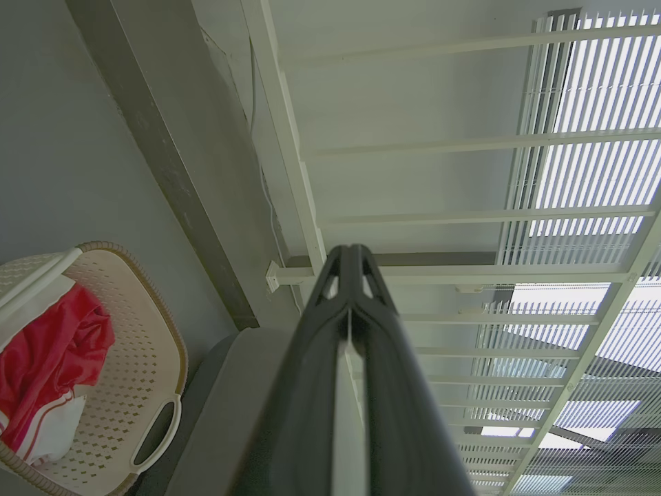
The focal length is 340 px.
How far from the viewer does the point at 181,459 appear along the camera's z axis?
22.79 inches

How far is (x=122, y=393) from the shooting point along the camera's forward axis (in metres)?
0.52

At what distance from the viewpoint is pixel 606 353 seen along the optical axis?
4.552 feet

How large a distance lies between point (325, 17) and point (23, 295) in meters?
0.81

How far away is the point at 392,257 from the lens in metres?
1.26

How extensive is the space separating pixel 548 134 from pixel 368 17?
0.49 m

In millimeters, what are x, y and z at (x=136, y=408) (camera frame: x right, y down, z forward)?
(-290, 241, 508)

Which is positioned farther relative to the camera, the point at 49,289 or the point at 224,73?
the point at 224,73

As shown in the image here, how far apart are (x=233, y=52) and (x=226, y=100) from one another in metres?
0.13

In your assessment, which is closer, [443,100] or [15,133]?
[15,133]

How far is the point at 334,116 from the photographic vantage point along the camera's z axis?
960mm

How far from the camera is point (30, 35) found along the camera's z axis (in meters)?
0.44

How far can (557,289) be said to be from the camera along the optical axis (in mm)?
1066

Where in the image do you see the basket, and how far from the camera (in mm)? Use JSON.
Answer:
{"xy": [138, 385], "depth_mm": 532}

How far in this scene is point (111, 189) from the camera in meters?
0.58

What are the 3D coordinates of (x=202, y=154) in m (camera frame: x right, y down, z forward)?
(-0.275, -0.201, 0.721)

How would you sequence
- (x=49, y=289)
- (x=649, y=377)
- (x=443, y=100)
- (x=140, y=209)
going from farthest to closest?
(x=649, y=377), (x=443, y=100), (x=140, y=209), (x=49, y=289)

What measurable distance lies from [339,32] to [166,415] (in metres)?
0.88
